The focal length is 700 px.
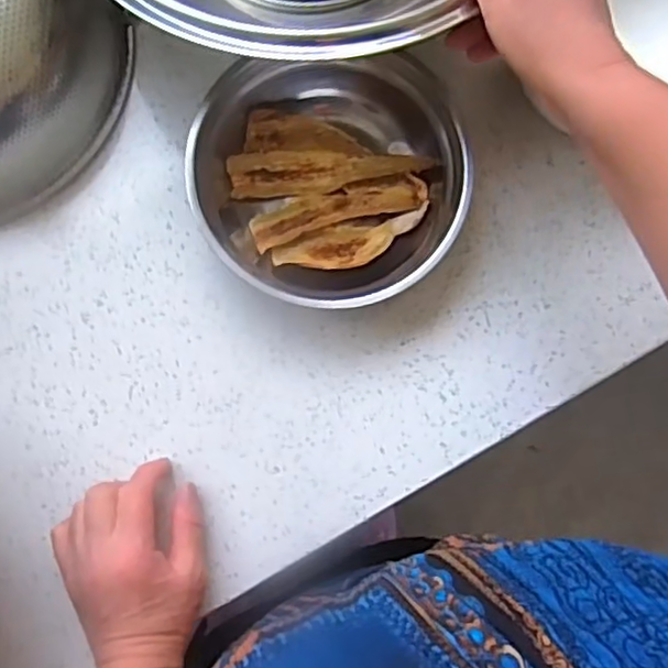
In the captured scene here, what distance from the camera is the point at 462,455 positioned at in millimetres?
496

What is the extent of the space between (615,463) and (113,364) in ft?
3.392

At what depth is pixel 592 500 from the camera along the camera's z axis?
4.218 ft

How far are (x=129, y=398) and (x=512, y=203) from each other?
0.310 metres

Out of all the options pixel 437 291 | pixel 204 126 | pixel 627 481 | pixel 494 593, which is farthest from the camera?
pixel 627 481

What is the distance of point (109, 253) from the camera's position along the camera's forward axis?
496 mm

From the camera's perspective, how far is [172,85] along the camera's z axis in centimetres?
51.2

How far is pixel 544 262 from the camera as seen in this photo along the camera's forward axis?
0.515 metres

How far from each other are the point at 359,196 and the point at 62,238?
0.707 feet

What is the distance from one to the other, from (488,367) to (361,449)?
0.108 meters

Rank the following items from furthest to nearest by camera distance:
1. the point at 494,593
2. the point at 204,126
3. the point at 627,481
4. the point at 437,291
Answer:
the point at 627,481 → the point at 437,291 → the point at 204,126 → the point at 494,593

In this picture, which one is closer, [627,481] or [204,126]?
[204,126]

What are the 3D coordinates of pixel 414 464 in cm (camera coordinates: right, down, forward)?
(5.4, 9.0, 49.2)

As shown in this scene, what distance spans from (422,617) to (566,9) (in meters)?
0.295

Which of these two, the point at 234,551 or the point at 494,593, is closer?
the point at 494,593

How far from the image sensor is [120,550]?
0.419 metres

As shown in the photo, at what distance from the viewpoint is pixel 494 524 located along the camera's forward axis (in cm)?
130.1

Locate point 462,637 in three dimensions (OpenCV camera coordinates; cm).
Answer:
(4.9, 11.7, 27.6)

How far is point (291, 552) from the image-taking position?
481mm

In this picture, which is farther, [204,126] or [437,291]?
[437,291]

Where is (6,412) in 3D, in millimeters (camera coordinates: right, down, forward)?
(-229, 53, 477)

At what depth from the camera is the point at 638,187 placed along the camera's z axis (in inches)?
13.68
